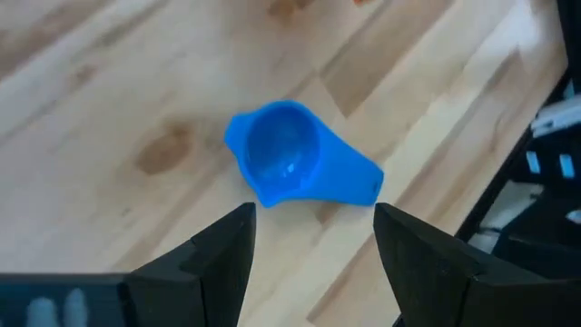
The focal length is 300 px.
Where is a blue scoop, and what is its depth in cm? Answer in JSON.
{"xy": [295, 168], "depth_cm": 17.6}
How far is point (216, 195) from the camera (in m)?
0.172
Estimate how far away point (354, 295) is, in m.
0.242
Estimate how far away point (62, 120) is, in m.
0.132
